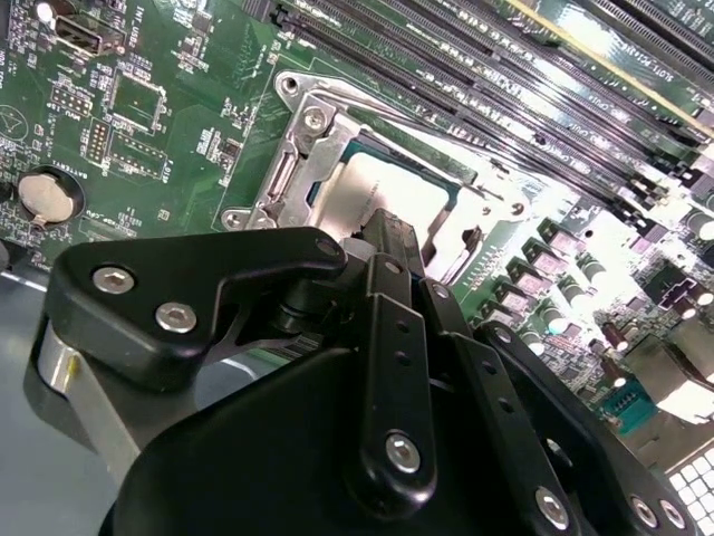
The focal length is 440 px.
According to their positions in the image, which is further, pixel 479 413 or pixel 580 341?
pixel 580 341

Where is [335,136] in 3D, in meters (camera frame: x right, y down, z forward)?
(-0.007, -0.043, 0.149)

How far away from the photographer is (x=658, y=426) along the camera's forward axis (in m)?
0.20

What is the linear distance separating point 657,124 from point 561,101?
3.4 centimetres

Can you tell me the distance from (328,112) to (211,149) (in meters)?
0.05

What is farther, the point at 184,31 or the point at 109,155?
the point at 109,155

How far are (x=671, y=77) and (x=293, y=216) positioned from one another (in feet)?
0.44

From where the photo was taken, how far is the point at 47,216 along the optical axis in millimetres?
169

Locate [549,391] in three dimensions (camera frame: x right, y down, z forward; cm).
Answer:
(4.5, 2.9, 10.3)

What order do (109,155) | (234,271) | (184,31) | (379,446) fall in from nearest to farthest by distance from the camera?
(379,446) → (234,271) → (184,31) → (109,155)

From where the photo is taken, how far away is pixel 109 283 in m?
0.07

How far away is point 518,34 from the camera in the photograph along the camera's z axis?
0.14 m

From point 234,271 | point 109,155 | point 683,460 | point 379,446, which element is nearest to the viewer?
point 379,446

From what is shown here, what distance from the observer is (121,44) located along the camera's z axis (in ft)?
0.47

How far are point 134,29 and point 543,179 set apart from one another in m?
0.15

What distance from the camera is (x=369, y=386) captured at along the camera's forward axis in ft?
0.23

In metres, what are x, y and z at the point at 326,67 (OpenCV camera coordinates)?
(-0.009, -0.065, 0.144)

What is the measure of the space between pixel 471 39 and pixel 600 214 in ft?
0.27

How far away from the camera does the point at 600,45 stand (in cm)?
13.7

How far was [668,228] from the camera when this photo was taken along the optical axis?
152 mm

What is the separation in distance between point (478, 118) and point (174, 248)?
0.360 feet

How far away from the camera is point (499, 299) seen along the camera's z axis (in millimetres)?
182
